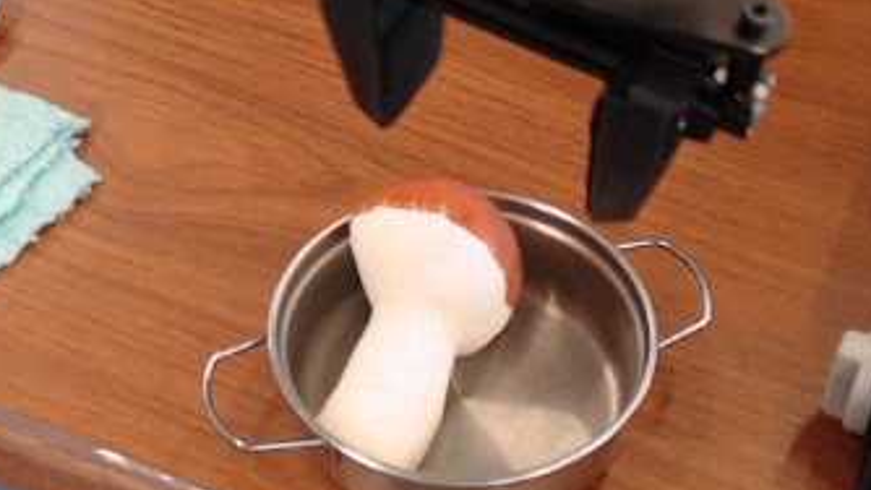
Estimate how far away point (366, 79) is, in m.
0.34
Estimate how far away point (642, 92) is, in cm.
29.0
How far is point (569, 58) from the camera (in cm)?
30.8
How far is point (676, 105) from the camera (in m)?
0.29
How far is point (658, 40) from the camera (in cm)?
29.1
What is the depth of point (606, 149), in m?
0.31
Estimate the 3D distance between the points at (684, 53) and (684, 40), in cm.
0.3
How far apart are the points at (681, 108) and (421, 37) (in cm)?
7.5
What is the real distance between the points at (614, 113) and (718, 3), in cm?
3.0
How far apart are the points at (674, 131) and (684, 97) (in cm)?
0.9
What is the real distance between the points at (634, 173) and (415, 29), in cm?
6.0
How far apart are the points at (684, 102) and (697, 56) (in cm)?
0.9
